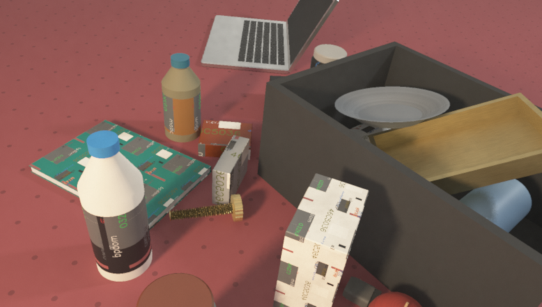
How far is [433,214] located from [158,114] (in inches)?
21.44

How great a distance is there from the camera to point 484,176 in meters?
0.498

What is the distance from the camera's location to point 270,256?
0.560 metres

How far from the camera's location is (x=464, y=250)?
16.78 inches

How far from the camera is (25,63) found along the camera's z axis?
90.4cm

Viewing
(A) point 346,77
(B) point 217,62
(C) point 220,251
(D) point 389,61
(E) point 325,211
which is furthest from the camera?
(B) point 217,62

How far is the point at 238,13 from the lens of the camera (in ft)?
4.153

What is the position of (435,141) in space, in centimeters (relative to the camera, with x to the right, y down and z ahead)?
(23.5, -1.7, 59.9)

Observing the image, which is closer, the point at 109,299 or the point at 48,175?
the point at 109,299

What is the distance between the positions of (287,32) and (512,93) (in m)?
0.579

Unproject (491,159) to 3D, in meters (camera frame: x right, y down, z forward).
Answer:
(0.281, 0.008, 0.533)

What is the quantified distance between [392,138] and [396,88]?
0.116 meters

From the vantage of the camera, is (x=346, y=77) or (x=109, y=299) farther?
(x=346, y=77)

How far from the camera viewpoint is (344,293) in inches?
20.30

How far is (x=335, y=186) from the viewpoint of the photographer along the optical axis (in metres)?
0.444

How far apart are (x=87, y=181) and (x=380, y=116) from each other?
0.414 meters

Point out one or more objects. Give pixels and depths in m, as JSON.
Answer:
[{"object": "bolt", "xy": [212, 210], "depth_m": 0.586}, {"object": "box", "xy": [221, 137], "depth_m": 0.717}, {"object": "bottle", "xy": [115, 210], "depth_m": 0.437}]

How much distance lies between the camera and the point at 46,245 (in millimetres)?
541
